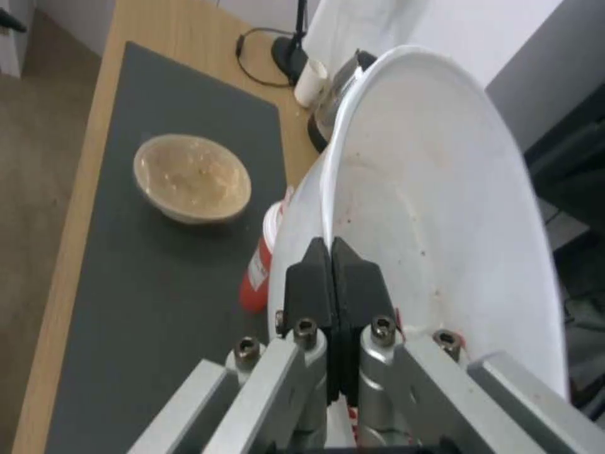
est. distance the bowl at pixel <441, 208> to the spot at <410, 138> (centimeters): 5.6
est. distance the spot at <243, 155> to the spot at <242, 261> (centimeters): 22.2
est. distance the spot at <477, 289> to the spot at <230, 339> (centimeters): 42.3
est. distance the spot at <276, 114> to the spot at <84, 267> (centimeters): 56.2
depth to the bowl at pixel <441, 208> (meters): 0.252
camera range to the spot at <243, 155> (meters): 0.748
